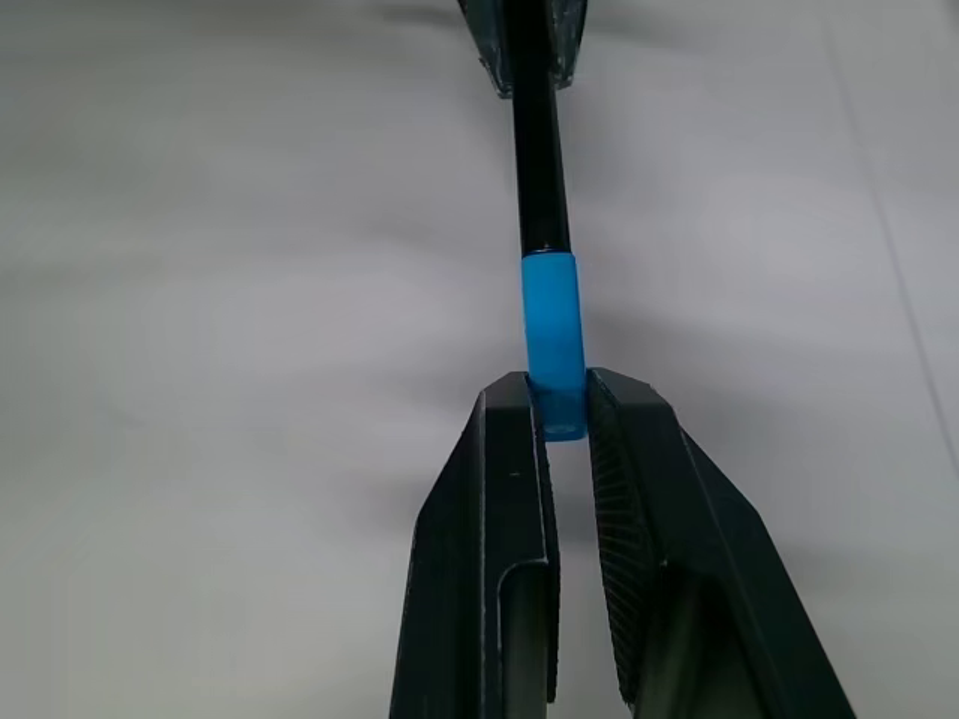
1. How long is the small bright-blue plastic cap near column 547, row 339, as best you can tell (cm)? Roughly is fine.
~3 cm
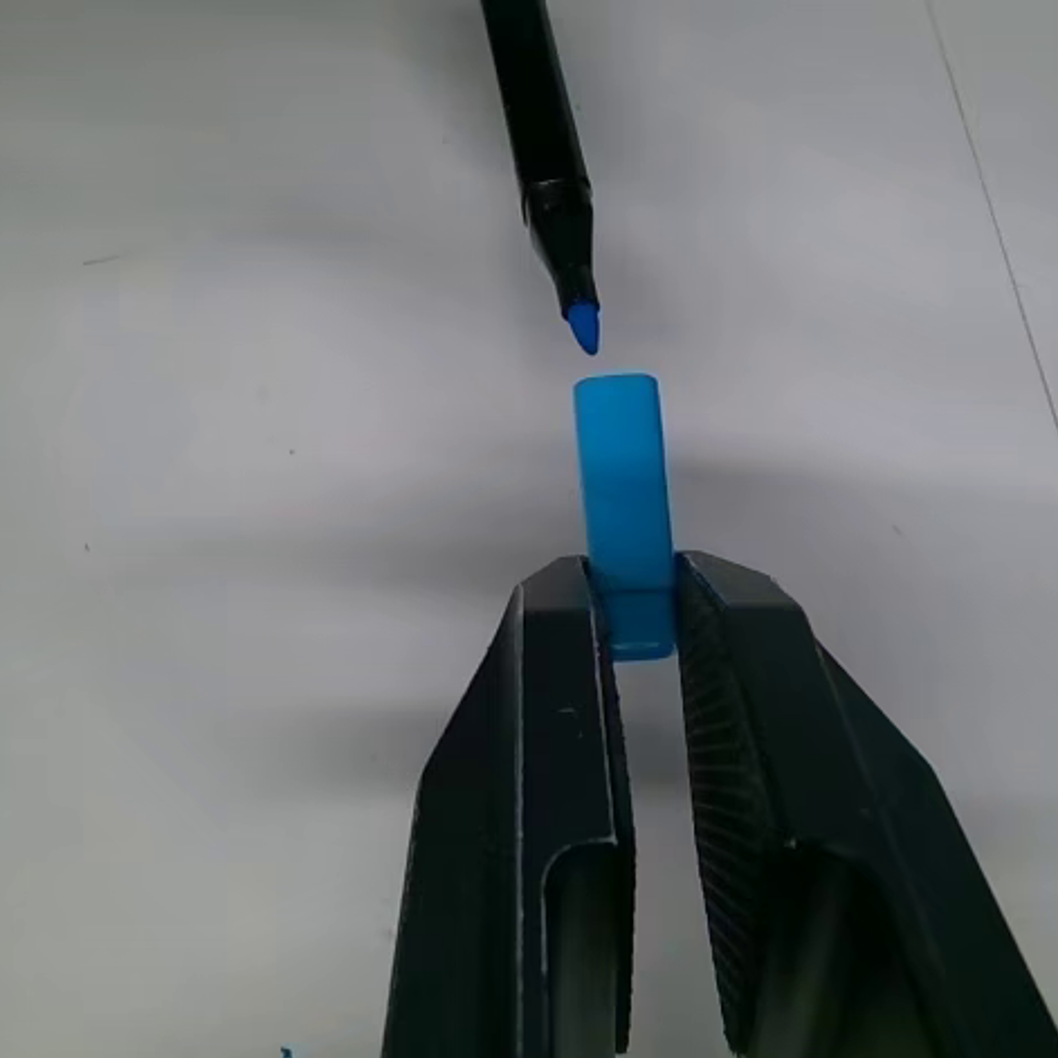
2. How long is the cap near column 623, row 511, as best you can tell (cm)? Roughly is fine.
~3 cm
